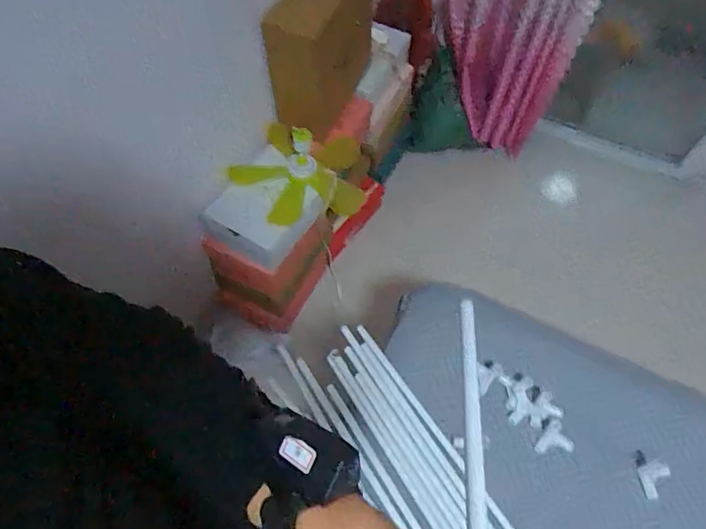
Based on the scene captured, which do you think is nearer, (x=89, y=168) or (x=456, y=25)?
(x=89, y=168)

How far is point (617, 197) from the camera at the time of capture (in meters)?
2.11

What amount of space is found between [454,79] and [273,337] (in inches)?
49.72

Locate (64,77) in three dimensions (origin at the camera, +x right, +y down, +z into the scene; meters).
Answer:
(-0.571, -0.371, 0.959)

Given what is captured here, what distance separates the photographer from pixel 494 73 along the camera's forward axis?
1.86 meters

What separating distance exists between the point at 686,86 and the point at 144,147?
77.17 inches

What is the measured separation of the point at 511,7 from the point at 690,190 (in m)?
1.08

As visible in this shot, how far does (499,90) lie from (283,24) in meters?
1.07

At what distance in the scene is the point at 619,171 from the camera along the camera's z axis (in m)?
2.07

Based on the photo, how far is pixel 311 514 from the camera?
309mm

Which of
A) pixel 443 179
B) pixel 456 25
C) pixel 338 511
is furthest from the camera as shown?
pixel 443 179

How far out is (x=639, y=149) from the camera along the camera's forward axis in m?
2.03

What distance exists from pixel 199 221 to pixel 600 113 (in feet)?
5.53

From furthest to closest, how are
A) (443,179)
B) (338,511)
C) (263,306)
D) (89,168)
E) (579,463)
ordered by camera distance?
1. (443,179)
2. (263,306)
3. (89,168)
4. (579,463)
5. (338,511)

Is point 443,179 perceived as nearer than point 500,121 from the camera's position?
No

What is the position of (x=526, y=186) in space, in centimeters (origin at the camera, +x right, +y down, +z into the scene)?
(77.6, -34.7, 213.8)

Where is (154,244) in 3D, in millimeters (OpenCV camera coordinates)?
(-531, -54, 1291)

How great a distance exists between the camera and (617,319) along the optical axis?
1969 millimetres

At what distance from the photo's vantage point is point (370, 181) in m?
1.65

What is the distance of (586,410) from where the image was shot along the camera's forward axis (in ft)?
3.04

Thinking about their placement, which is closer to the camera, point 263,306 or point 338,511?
point 338,511

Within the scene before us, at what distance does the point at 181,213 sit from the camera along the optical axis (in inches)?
49.23

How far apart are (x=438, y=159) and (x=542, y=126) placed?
44.4cm
